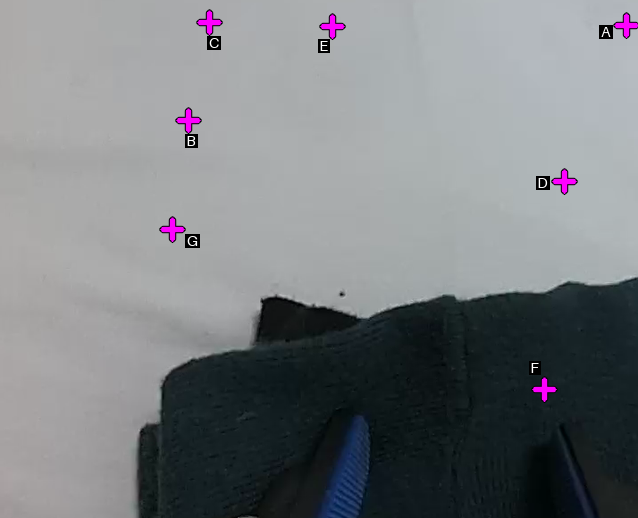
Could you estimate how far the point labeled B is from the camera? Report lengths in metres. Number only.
0.190
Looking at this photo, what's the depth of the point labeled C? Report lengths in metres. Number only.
0.233
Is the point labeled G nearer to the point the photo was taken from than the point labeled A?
Yes
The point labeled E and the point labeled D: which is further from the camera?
point labeled E
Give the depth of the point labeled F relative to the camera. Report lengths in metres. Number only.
0.129
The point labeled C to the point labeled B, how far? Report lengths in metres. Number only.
0.072
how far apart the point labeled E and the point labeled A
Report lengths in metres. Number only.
0.292
